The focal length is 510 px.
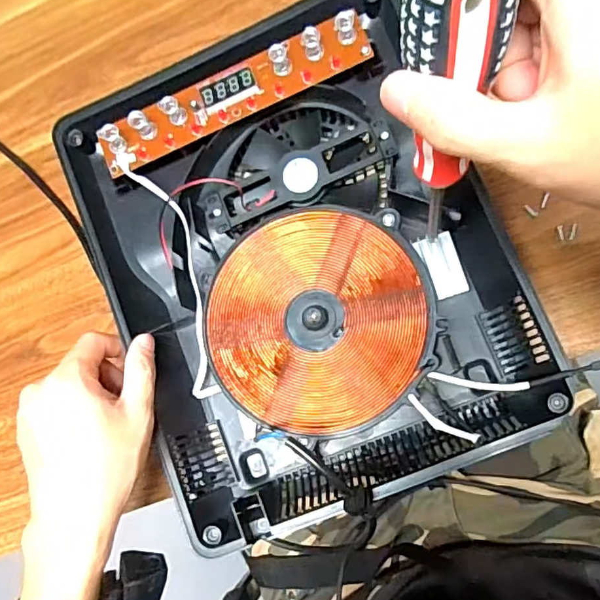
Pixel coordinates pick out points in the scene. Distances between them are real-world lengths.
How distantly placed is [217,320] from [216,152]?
0.437 ft

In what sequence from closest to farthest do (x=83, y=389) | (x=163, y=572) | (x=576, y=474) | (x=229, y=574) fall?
(x=83, y=389) → (x=163, y=572) → (x=576, y=474) → (x=229, y=574)

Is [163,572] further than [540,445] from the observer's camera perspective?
No

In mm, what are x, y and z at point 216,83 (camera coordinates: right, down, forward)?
(-59, -153, 394)

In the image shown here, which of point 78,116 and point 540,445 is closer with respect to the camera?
point 78,116

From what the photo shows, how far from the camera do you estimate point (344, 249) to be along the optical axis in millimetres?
357

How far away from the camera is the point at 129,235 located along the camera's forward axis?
1.376 feet

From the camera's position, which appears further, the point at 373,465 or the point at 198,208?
the point at 198,208

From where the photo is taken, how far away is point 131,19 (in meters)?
0.497

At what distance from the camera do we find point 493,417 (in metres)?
0.331

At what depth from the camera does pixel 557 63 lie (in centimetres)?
16.2

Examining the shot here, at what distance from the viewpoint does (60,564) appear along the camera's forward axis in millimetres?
297

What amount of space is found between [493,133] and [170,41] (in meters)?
0.400

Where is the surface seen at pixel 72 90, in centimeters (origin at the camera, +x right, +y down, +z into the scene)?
(-20.4, -18.6, 50.4)

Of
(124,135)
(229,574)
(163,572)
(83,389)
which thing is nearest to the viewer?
(83,389)

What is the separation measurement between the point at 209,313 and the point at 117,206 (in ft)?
0.416

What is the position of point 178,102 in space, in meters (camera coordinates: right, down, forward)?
(-0.086, -0.141, 0.399)

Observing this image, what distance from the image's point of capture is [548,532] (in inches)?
18.53

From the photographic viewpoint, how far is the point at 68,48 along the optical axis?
51.1 cm

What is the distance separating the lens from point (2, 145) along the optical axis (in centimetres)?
50.8

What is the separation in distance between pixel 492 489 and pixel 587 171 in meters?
0.424

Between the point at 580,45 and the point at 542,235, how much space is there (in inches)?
9.81
